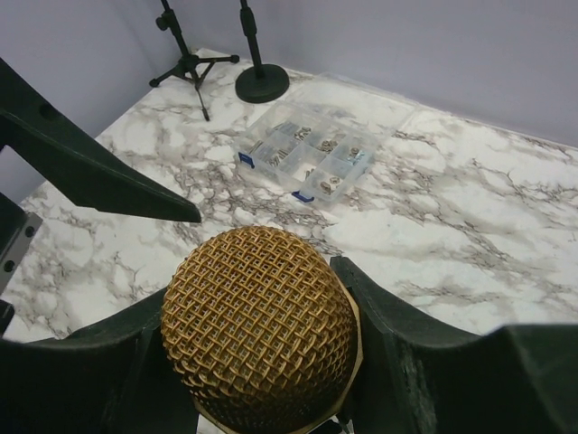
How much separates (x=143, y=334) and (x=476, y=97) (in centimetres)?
63.1

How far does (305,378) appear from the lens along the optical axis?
0.235 ft

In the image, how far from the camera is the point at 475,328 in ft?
1.34

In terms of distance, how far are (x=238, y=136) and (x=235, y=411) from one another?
1.855 ft

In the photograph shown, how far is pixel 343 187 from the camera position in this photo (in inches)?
20.86

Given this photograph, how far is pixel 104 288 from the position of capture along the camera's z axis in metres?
0.50

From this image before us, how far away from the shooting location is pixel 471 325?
1.347 ft

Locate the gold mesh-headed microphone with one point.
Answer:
(259, 325)

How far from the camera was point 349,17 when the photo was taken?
0.58m

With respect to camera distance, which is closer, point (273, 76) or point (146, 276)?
point (146, 276)

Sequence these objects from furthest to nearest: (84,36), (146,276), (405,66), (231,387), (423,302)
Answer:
(84,36), (405,66), (146,276), (423,302), (231,387)

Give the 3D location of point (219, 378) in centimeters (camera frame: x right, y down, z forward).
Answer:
(-1.4, 3.1, 6.9)

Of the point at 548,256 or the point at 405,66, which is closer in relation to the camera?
the point at 548,256

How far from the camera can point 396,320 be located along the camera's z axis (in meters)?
0.08

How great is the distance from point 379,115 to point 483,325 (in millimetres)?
379

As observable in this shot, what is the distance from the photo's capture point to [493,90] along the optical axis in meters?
0.54

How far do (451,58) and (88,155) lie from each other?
1.825ft

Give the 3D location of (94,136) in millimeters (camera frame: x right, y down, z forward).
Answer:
(-412, -173, 734)
